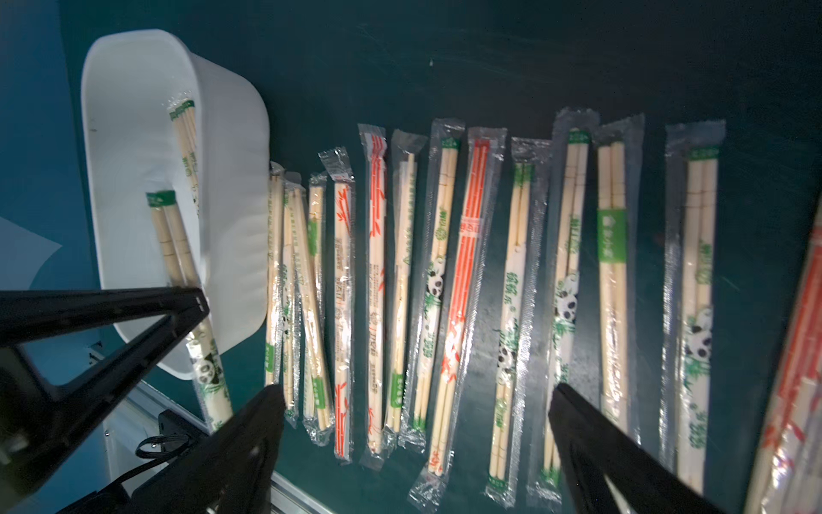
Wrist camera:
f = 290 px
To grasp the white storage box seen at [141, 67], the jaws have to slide left.
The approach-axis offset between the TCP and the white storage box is 8.7 inches.
